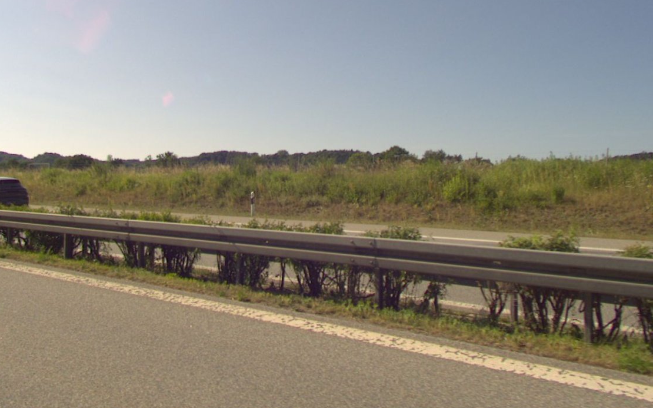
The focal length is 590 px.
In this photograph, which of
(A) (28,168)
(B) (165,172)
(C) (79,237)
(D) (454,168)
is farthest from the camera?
(A) (28,168)

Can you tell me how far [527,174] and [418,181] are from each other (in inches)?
170

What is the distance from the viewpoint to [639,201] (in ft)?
71.2

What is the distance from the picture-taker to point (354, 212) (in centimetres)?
2564

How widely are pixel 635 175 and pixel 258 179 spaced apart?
53.7 ft

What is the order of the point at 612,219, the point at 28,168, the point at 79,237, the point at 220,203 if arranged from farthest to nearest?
the point at 28,168
the point at 220,203
the point at 612,219
the point at 79,237

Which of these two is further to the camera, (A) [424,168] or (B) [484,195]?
(A) [424,168]

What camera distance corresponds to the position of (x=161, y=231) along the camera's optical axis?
25.6 ft

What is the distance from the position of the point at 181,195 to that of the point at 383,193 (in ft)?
39.6

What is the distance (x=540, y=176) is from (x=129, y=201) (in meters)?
21.9

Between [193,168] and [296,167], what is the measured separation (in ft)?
25.5

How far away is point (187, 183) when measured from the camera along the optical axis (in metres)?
32.6

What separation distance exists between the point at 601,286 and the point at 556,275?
1.10 ft

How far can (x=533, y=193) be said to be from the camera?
2365 cm

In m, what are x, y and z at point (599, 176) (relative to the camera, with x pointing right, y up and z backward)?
(10.10, 1.05, -23.80)

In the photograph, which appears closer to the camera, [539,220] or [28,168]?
[539,220]

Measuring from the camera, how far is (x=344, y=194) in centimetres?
2696

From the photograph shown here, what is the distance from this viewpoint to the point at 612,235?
17.5 meters

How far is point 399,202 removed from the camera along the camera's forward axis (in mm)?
25579

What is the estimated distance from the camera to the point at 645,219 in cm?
2070

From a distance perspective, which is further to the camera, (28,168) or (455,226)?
(28,168)

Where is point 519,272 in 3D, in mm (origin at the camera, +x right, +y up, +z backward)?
(1609, -551, -5342)

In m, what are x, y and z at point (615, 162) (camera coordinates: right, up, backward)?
(11.10, 1.65, -24.74)
